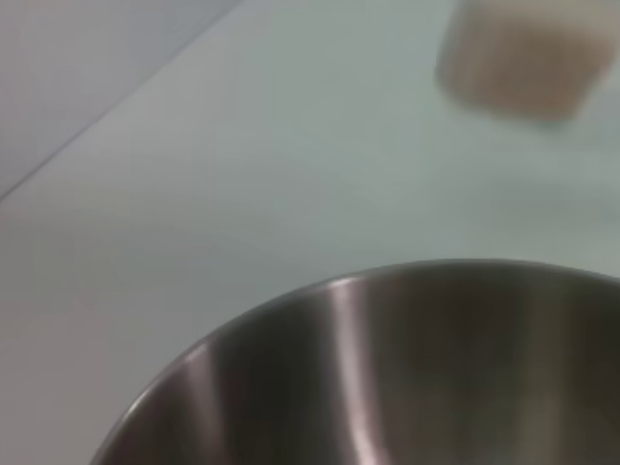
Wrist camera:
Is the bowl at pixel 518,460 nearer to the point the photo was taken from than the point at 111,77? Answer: Yes
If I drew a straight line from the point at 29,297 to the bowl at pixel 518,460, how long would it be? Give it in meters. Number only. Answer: 0.256
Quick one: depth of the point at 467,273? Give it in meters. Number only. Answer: 0.368
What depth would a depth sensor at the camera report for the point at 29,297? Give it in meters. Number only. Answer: 0.512
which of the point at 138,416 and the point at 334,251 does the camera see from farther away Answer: point at 334,251
